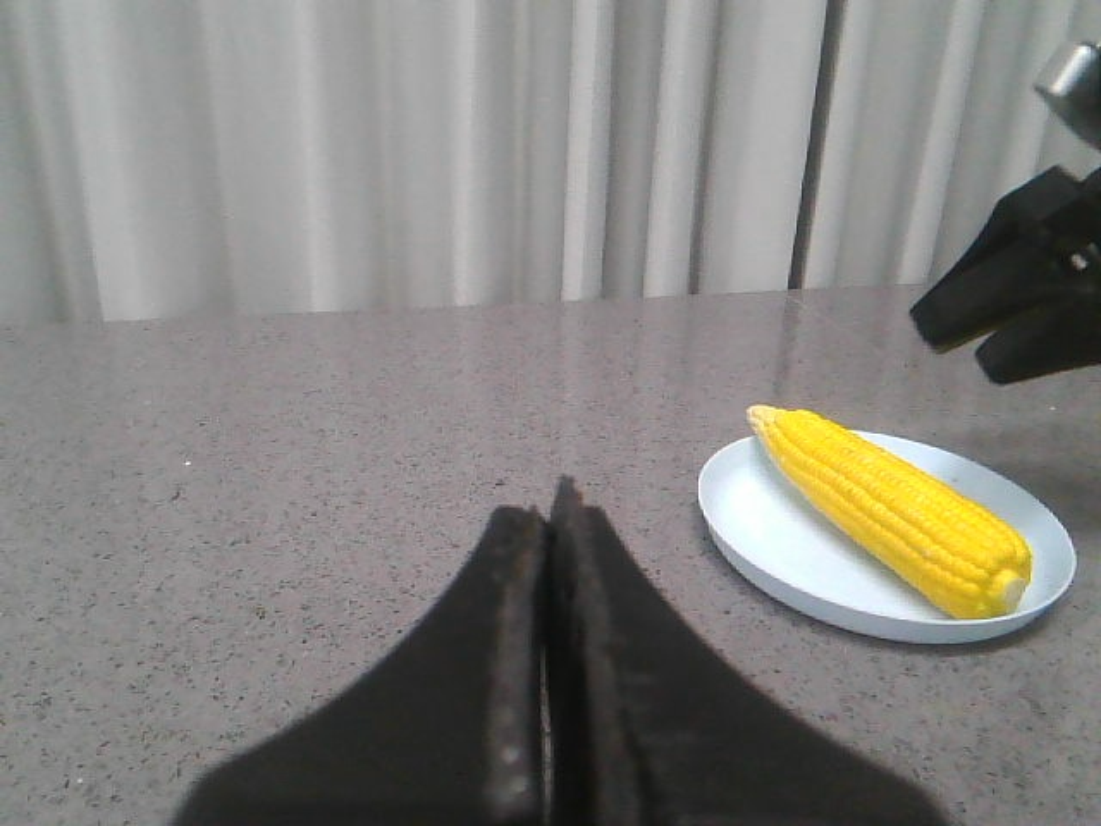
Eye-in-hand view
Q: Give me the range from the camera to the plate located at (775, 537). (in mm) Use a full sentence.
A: Measured from the camera, the plate located at (775, 537) is 445mm away.
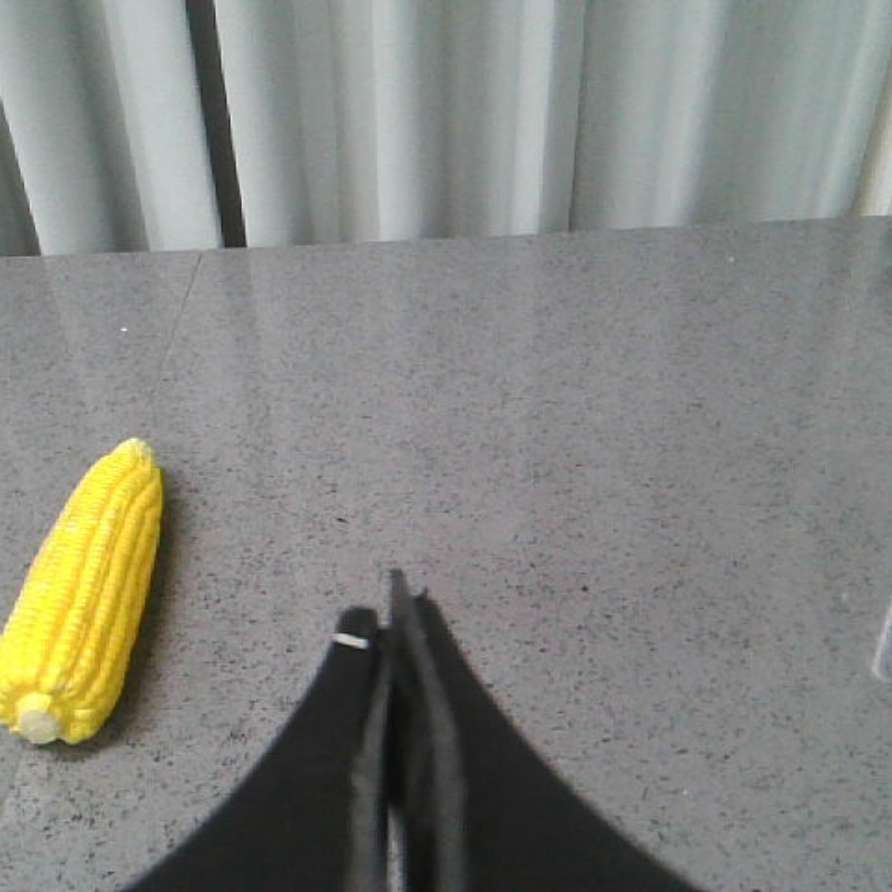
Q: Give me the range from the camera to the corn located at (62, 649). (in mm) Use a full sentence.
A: Measured from the camera, the corn located at (62, 649) is 344mm away.
